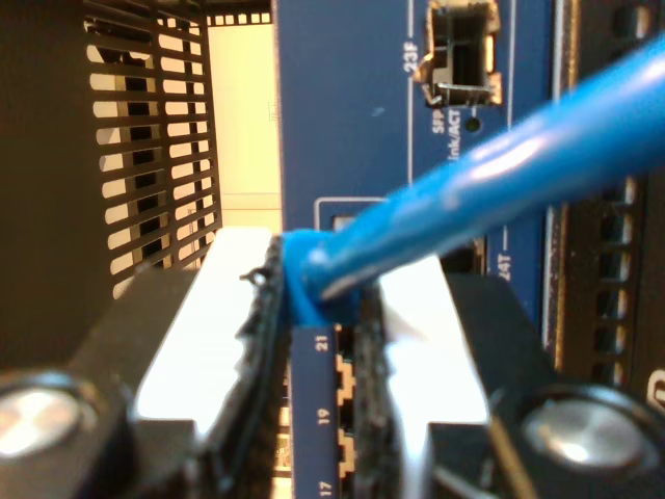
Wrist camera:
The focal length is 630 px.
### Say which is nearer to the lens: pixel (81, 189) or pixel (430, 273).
pixel (430, 273)

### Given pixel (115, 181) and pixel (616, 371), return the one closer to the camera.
pixel (616, 371)

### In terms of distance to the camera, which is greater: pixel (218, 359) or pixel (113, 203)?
pixel (113, 203)

